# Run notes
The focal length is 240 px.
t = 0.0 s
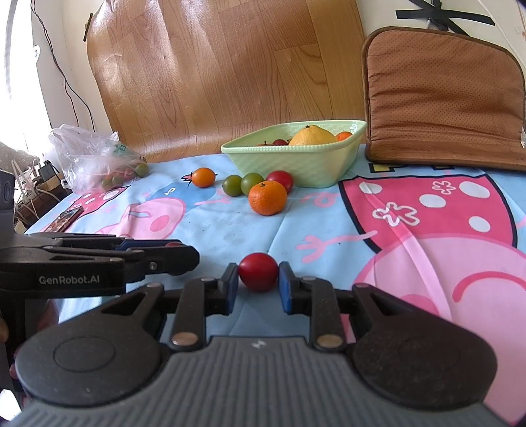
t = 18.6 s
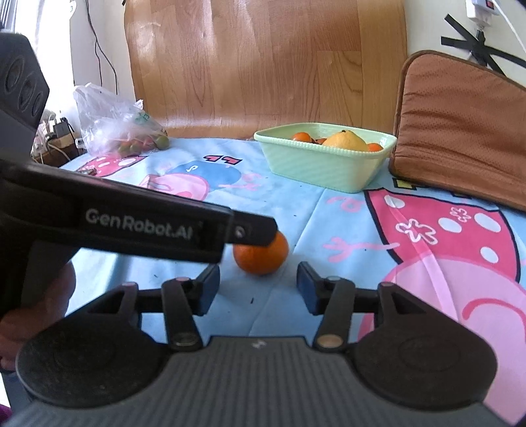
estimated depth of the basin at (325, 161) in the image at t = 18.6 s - 265 mm
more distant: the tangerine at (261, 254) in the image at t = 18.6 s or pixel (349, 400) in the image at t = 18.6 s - the tangerine at (261, 254) in the image at t = 18.6 s
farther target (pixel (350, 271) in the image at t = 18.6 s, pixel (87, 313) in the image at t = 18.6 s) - pixel (350, 271) in the image at t = 18.6 s
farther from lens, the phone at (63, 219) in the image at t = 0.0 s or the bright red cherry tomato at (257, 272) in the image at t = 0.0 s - the phone
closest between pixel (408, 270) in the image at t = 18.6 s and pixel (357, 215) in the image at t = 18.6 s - pixel (408, 270) in the image at t = 18.6 s
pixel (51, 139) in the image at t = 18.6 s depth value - 620 mm
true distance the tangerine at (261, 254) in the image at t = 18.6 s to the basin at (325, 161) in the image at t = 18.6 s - 156 mm
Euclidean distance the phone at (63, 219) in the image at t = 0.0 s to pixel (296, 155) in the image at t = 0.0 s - 465 mm
